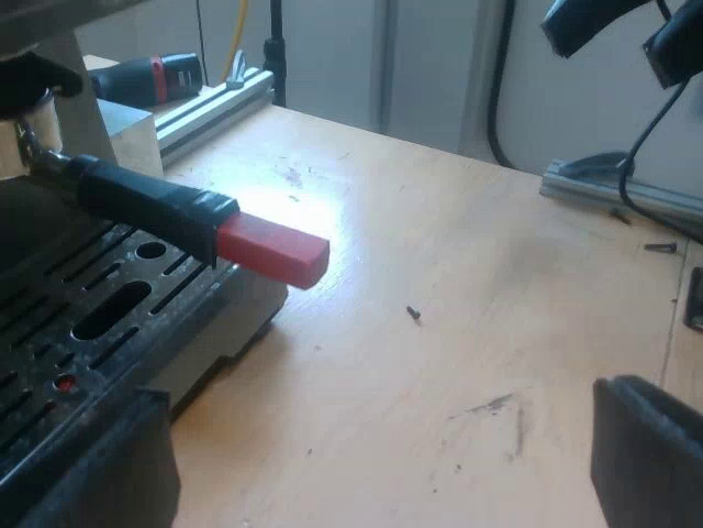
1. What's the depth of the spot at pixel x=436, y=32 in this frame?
1246 mm.
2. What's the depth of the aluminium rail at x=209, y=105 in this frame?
687 mm.
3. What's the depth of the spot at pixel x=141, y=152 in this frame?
544 mm.
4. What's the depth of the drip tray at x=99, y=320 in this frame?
392 mm.
